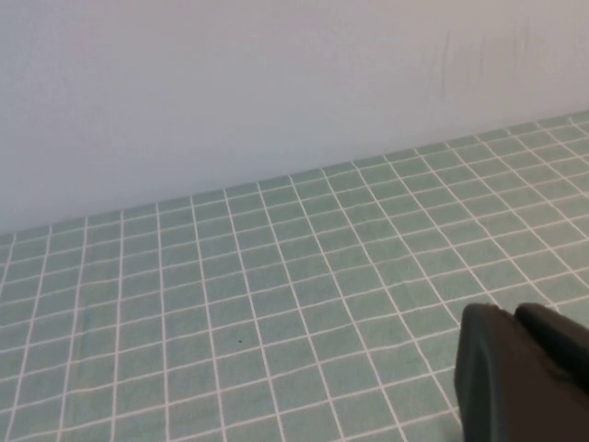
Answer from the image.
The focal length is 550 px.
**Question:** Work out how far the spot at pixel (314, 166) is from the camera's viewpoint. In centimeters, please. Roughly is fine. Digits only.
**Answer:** 81

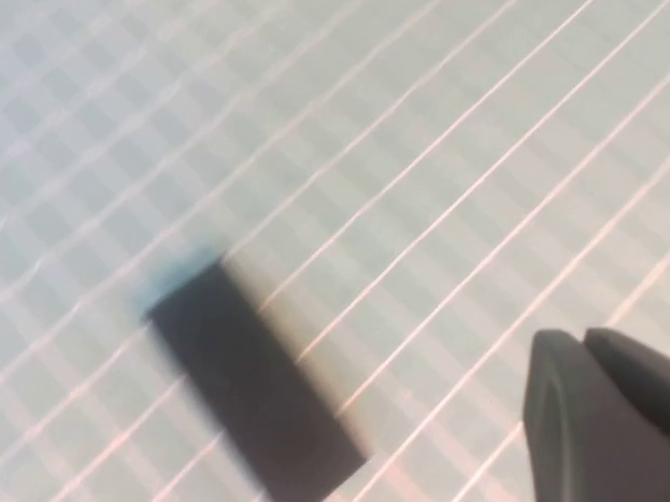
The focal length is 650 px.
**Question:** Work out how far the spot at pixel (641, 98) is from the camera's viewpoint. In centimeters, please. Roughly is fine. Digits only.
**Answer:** 61

